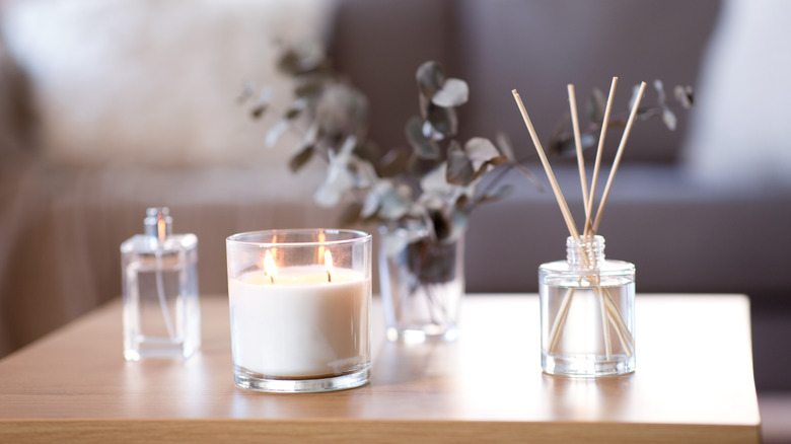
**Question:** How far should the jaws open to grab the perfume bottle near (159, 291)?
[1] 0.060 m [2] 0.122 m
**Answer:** [1]

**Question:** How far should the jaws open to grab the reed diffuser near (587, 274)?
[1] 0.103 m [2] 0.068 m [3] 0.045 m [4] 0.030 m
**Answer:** [2]

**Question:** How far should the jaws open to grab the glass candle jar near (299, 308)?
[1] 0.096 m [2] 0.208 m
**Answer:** [1]

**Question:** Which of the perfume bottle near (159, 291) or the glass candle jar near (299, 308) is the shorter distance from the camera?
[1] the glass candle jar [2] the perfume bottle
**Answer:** [1]

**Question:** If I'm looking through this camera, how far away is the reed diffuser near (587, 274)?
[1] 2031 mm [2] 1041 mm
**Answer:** [2]

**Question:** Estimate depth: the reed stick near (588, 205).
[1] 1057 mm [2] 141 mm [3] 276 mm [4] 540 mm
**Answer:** [1]

